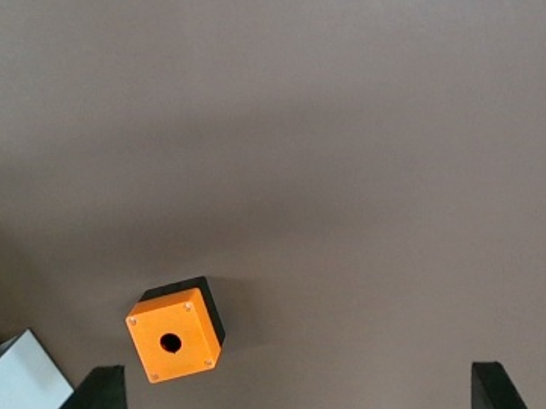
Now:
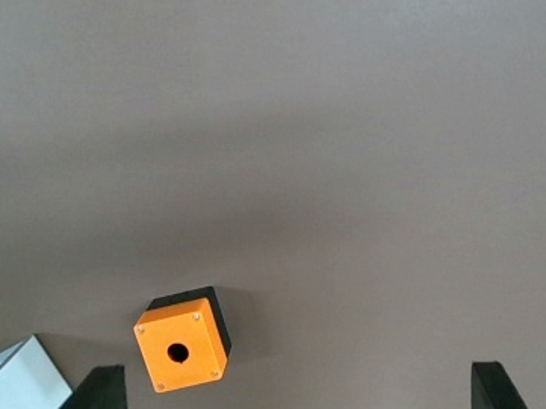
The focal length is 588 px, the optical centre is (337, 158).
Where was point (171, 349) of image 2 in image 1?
[164, 339]
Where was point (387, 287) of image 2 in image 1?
[380, 272]
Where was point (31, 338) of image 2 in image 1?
[25, 332]
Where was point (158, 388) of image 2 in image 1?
[152, 378]
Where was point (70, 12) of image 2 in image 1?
[51, 5]
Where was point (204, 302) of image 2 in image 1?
[196, 292]
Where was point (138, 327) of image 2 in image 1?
[130, 319]
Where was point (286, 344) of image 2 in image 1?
[280, 332]
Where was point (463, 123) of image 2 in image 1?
[451, 106]
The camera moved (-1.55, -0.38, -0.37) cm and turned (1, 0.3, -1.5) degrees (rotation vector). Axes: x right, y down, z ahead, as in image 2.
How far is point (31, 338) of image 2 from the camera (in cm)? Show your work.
In image 1: (25, 332)
Lens distortion: small
Without the rotation = (25, 332) rotated by (-1, -0.3, 1.5) degrees = (15, 335)
Shift in x = 15 − 31 = -16 px
Pixels from centre = 15 − 337 = -322 px
Depth = (focal length × move right − pixels from centre × move ahead) / shift = (588 × (-1.55) − (-322) × (-0.37)) / (-16) = (-911.4 − 119.14) / (-16) = -1030.54 / (-16) = 64.4 cm
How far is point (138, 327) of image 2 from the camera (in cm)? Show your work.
In image 1: (130, 319)
Lens distortion: small
Without the rotation = (130, 319) rotated by (-1, -0.3, 1.5) degrees = (121, 325)
Shift in x = 121 − 138 = -17 px
Pixels from centre = 121 − 337 = -216 px
Depth = (focal length × move right − pixels from centre × move ahead) / shift = (588 × (-1.55) − (-216) × (-0.37)) / (-17) = (-911.4 − 79.92) / (-17) = -991.32 / (-17) = 58.3 cm
